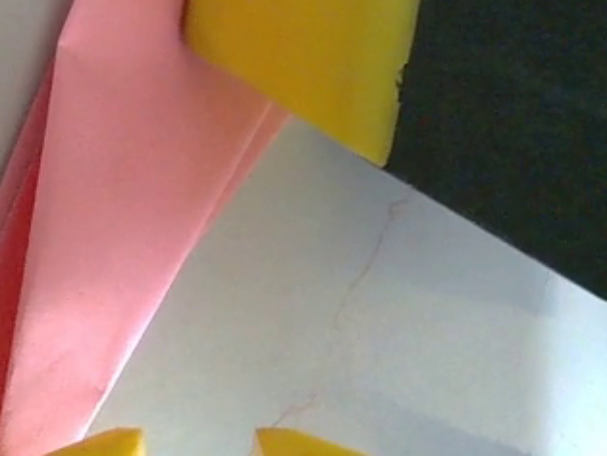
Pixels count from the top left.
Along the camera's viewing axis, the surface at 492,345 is 23.0 cm out.
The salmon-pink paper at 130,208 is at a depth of 10.9 cm.
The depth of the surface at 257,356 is 14.0 cm.
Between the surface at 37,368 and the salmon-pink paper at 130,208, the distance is 2.6 cm.
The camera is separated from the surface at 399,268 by 17.8 cm.
